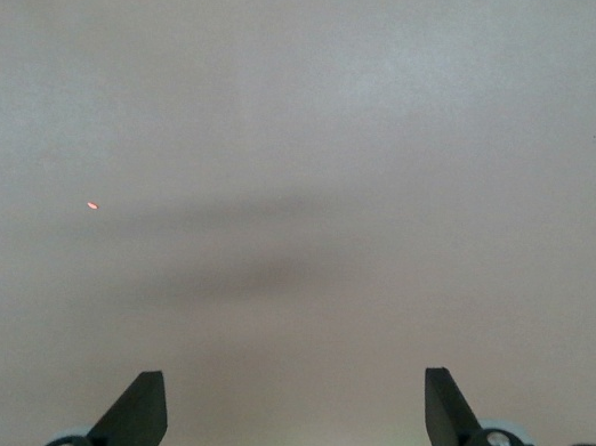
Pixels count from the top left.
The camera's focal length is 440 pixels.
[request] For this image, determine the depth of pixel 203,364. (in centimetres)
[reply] About 69.2 centimetres
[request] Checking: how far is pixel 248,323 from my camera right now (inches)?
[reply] About 26.4 inches
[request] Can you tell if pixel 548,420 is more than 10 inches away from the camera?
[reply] Yes
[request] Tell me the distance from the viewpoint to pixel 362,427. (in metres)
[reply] About 0.690 metres
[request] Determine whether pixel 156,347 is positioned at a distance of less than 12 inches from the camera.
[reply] No
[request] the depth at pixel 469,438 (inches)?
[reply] About 4.3 inches
